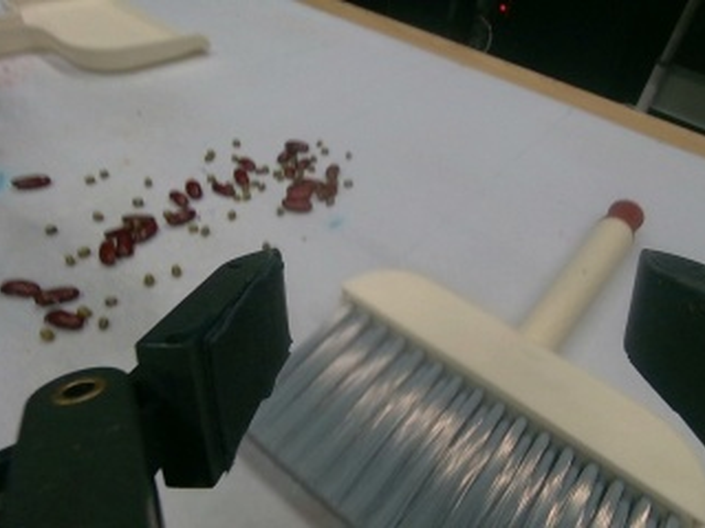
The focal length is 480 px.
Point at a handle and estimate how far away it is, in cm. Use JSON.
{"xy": [573, 289], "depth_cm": 26.1}
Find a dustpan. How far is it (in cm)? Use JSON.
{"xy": [98, 31], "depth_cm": 42.2}
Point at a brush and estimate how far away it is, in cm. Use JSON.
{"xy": [432, 421], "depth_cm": 19.2}
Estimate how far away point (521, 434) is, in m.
0.189
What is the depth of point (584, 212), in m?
0.322
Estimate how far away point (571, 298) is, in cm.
25.7
